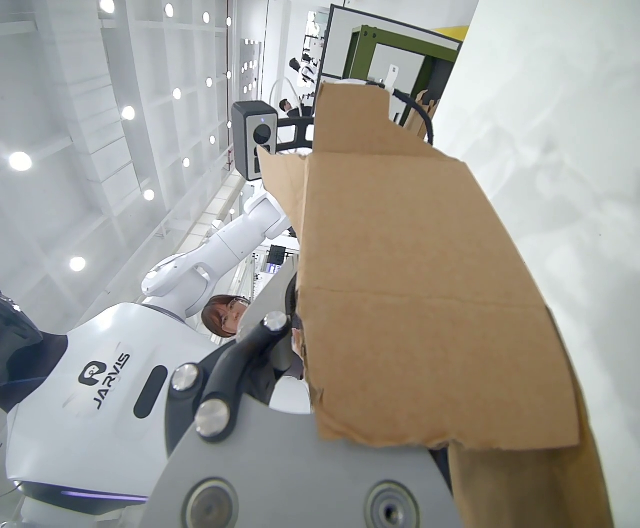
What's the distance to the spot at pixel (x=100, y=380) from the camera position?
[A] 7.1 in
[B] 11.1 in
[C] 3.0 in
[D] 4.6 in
B
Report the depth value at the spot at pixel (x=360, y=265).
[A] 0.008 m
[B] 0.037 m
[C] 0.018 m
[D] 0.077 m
D
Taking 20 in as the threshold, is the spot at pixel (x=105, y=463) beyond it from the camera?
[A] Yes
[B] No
B
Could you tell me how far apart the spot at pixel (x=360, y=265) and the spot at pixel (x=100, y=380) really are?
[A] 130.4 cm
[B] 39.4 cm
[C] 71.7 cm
B
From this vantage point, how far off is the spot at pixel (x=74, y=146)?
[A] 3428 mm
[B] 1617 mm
A
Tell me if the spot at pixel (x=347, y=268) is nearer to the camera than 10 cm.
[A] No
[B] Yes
B
